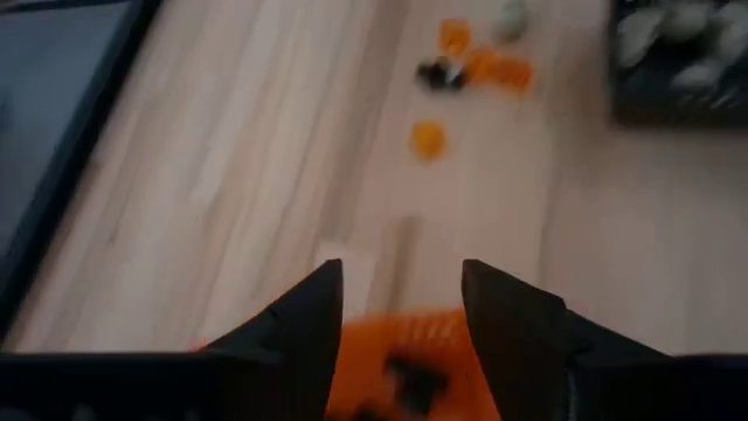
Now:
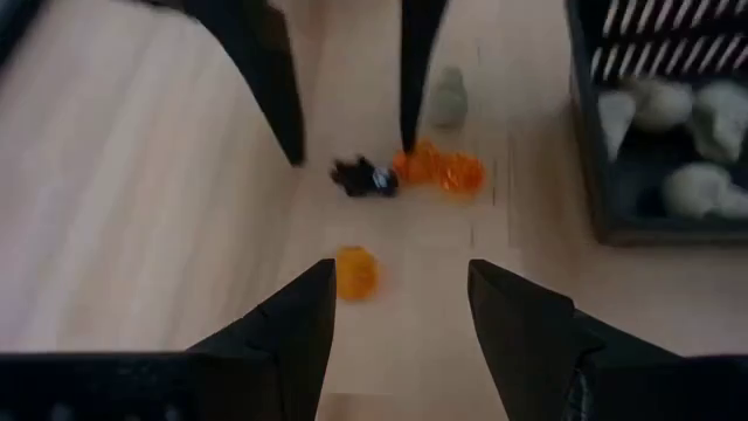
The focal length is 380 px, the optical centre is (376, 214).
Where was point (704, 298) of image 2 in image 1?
[684, 165]
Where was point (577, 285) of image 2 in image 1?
[590, 154]
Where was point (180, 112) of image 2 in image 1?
[300, 26]
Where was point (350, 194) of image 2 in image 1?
[429, 86]
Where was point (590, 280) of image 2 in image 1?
[601, 150]
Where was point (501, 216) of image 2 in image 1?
[541, 105]
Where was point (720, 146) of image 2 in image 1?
[726, 52]
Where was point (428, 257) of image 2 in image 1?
[482, 132]
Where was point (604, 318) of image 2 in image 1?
[606, 175]
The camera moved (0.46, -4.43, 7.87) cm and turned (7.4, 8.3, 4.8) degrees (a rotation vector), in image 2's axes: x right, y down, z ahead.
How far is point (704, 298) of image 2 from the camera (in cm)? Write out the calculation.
Same point in image 1: (684, 165)
Lens distortion: small
Without the rotation = (684, 165) rotated by (-7.4, -8.3, -4.8) degrees = (597, 196)
Parallax in x = 597 − 704 = -107 px
Pixels from centre = 597 − 376 = 221 px
Depth = (focal length × move right − pixels from centre × move ahead) / parallax = (380 × 0.46 − 221 × 7.87) / (-107) = (174.8 − 1739.27) / (-107) = -1564.47 / (-107) = 14.6 cm
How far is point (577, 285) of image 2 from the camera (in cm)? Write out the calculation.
Same point in image 1: (590, 154)
Lens distortion: small
Without the rotation = (590, 154) rotated by (-7.4, -8.3, -4.8) degrees = (517, 192)
Parallax in y = 192 − 285 = -93 px
Pixels from centre = 192 − 214 = -22 px
Depth = (focal length × move down − pixels from centre × move ahead) / parallax = (380 × (-4.43) − (-22) × 7.87) / (-93) = (-1683.4 − (-173.14)) / (-93) = -1510.26 / (-93) = 16.2 cm
